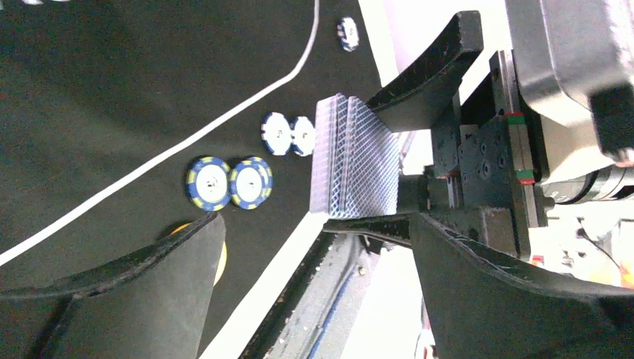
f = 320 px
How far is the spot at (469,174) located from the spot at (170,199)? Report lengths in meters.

0.182 meters

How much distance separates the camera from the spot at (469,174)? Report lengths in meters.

0.164 meters

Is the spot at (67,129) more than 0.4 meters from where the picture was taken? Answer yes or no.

no

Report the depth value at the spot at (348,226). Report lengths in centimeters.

19.8 centimeters

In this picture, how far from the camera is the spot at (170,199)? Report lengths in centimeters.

21.2 centimeters

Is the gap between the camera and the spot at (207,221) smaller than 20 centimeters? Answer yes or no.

yes

